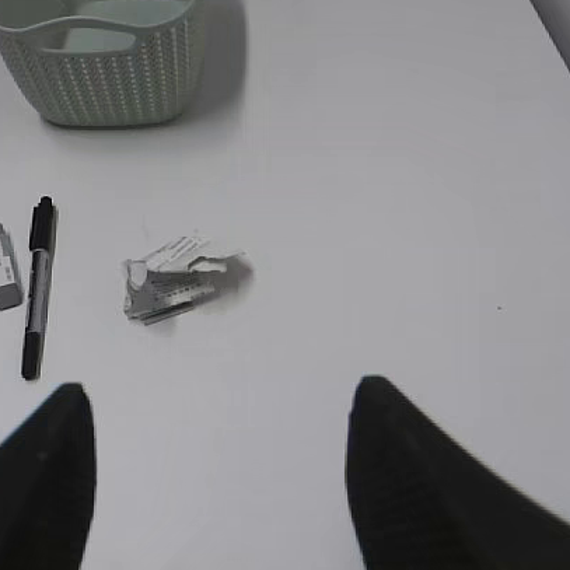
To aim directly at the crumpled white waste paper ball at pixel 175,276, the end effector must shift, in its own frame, down.
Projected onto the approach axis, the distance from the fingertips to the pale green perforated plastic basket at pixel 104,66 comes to 38 cm.
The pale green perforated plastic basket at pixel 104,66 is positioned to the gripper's left.
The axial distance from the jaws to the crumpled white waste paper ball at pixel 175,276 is 28 cm.
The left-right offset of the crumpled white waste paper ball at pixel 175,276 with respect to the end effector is 2 cm left.
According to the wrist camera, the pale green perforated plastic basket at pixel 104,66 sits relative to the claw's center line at 2 cm up.
